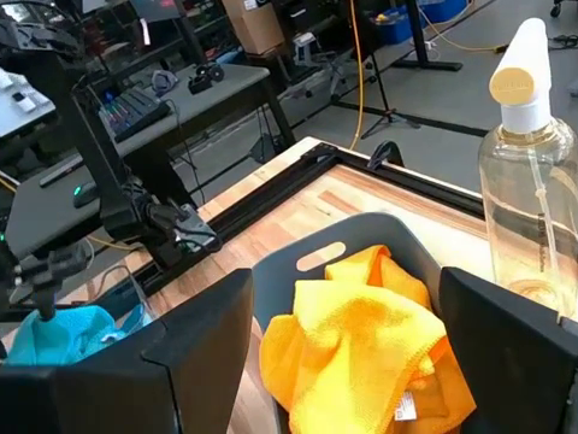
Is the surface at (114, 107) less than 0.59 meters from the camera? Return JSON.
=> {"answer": false}
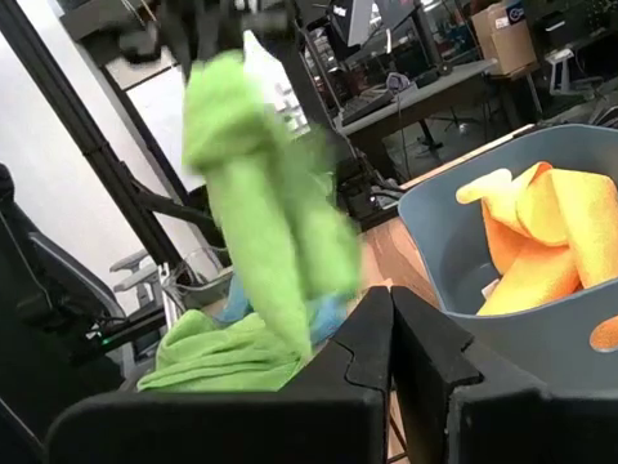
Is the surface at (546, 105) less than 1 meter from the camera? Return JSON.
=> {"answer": false}
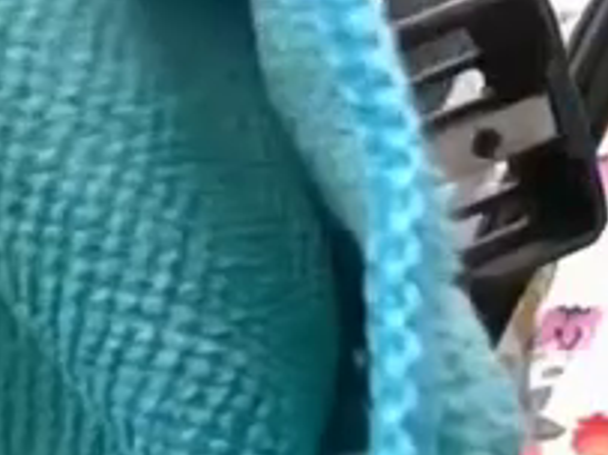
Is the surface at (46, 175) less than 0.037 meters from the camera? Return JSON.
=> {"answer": false}
